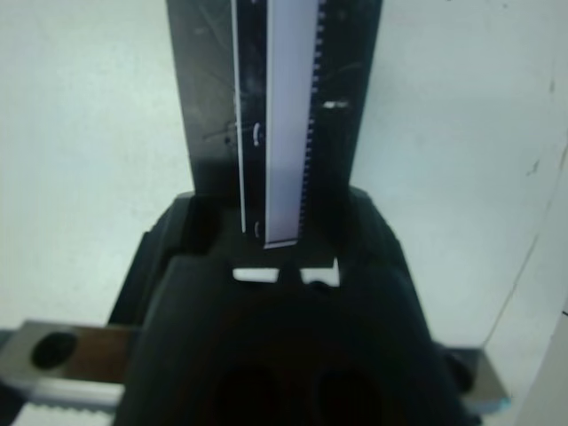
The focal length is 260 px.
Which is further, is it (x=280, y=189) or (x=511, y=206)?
(x=511, y=206)

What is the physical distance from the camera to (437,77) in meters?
0.145

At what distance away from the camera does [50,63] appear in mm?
126

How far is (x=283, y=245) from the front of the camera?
10.3 cm

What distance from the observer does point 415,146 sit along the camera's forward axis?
0.154m

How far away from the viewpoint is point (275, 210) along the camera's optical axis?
95 millimetres

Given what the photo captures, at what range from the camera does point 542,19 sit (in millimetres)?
142

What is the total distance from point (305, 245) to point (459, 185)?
0.123 meters

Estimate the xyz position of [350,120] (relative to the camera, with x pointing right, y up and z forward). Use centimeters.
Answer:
(2.5, 2.9, 8.1)

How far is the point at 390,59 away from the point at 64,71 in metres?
0.168

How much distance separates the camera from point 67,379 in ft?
0.153

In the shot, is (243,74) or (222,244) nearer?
(243,74)

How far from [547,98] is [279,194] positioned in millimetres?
190

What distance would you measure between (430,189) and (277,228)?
0.381ft

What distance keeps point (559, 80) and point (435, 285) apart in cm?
15.0

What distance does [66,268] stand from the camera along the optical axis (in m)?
0.151

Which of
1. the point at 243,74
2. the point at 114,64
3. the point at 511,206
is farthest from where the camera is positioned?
the point at 511,206

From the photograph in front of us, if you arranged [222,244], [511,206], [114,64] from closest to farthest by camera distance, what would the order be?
[222,244] < [114,64] < [511,206]

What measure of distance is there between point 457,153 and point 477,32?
6.7 centimetres

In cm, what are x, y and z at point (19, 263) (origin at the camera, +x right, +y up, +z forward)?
(-14.5, -2.8, 14.8)

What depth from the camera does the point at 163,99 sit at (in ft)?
0.444

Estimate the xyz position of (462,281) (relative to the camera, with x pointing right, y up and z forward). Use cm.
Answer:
(13.2, -4.6, 17.9)
